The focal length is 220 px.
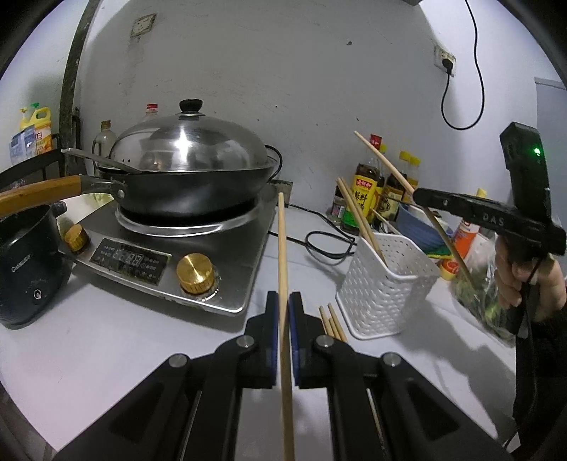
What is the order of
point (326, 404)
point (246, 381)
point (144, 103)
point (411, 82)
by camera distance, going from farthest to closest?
point (144, 103) > point (411, 82) > point (326, 404) > point (246, 381)

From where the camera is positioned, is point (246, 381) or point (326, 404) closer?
point (246, 381)

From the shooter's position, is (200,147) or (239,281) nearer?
(239,281)

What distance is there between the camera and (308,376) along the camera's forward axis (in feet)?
0.213

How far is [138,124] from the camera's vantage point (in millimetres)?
251

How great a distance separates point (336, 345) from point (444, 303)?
0.430 m

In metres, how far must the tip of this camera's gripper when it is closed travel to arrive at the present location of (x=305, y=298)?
0.207

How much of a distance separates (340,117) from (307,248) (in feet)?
1.248

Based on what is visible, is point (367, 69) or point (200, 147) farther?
point (367, 69)

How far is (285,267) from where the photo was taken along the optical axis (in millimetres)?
145

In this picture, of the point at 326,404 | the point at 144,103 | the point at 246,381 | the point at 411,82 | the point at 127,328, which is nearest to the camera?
the point at 246,381

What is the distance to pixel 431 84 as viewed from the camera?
16.37 inches

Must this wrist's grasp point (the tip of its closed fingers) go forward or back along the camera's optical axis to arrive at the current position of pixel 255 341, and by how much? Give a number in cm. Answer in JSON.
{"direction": "back", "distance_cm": 5.0}

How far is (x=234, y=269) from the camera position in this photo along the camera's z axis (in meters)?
0.241

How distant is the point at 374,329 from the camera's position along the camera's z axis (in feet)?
0.836

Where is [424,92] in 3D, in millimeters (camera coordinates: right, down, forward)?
(441, -457, 435)

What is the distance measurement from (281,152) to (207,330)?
50.2cm

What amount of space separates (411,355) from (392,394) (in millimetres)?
274

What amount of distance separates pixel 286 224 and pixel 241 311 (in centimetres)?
35.4

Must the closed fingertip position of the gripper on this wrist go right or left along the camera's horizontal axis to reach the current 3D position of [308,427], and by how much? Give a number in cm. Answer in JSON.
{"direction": "right", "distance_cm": 2.8}

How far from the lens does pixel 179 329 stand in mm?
238

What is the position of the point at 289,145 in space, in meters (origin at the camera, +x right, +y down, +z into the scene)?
(0.026, -0.270, 0.568)

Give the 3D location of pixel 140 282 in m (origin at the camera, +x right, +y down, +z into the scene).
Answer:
(-0.161, 0.046, 0.210)

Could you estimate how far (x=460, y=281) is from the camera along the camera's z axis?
14.27 inches

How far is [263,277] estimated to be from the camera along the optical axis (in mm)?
356

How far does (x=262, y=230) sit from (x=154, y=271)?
165mm

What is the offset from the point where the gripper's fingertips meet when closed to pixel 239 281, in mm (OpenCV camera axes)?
(-44, 8, 100)
